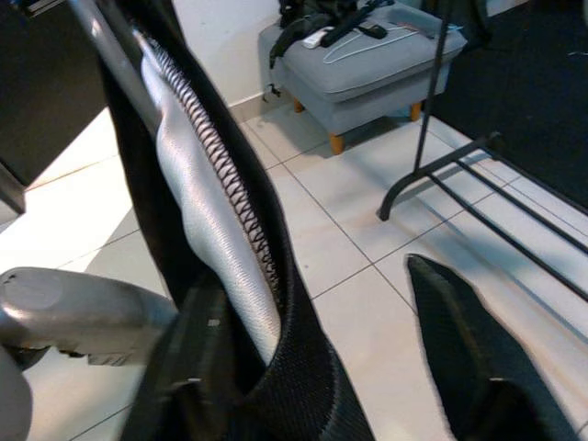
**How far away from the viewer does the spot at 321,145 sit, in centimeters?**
~136.2 centimeters

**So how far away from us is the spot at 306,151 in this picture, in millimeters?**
~1355 millimeters

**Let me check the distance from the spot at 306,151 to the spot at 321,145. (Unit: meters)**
~0.059 meters

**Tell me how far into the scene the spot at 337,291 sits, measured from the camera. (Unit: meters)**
~0.977 meters

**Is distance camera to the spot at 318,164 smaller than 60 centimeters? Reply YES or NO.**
NO

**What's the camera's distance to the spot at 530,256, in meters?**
~0.923 meters

